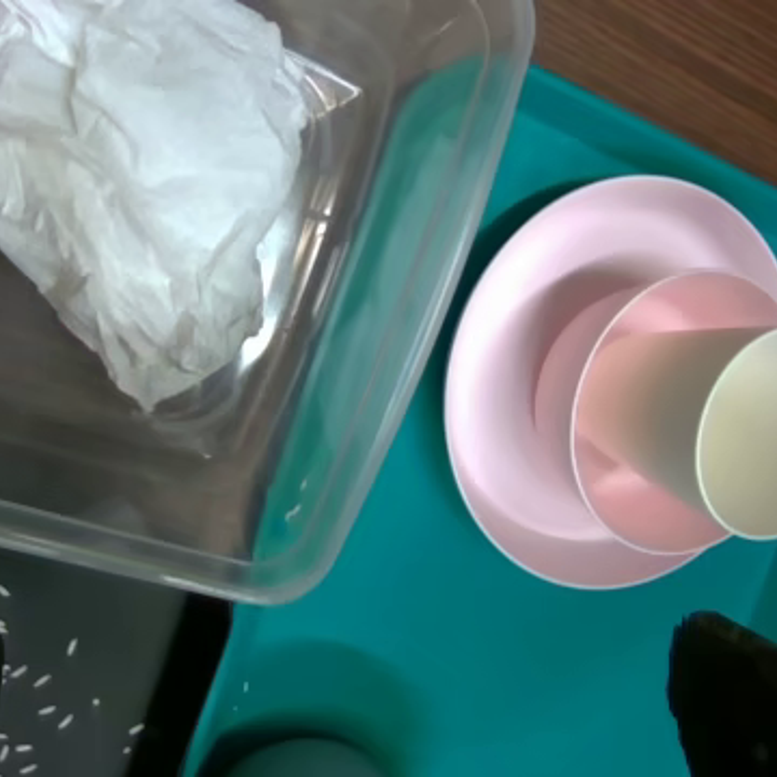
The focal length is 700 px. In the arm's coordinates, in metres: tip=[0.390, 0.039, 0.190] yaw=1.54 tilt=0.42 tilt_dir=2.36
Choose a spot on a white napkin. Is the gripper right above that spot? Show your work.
White napkin: pixel (104, 115)
Where the gripper would land: (196, 404)
Gap right in the image ≈ -0.030 m
Gap up in the image ≈ 0.099 m
Image right, in the arm's axes = (cos(yaw), sin(yaw)) = (cos(1.54), sin(1.54)) = (0.031, 1.000)
Image up, in the arm's axes = (-sin(yaw), cos(yaw)) = (-1.000, 0.031)
Move = gap right · image right + gap up · image up = -0.030 · (0.031, 1.000) + 0.099 · (-1.000, 0.031) = (-0.100, -0.027) m
Goal = tip + move = (0.390, 0.039) + (-0.100, -0.027) = (0.290, 0.012) m
Distance to move = √((-0.100)² + (-0.027)²) = 0.104 m
Lined up (within 0.02 m)? 0.104 ≥ 0.02, so no
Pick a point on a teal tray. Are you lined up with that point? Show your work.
Teal tray: pixel (482, 672)
Where the gripper would land: (196, 404)
Gap right in the image ≈ 0.135 m
Gap up in the image ≈ -0.139 m
Image right, in the arm's axes = (cos(yaw), sin(yaw)) = (cos(1.54), sin(1.54)) = (0.031, 1.000)
Image up, in the arm's axes = (-sin(yaw), cos(yaw)) = (-1.000, 0.031)
Move = gap right · image right + gap up · image up = 0.135 · (0.031, 1.000) + (-0.139) · (-1.000, 0.031) = (0.143, 0.131) m
Goal = tip + move = (0.390, 0.039) + (0.143, 0.131) = (0.533, 0.170) m
Distance to move = √(0.143² + 0.131²) = 0.194 m
Lined up (within 0.02 m)? 0.194 ≥ 0.02, so no
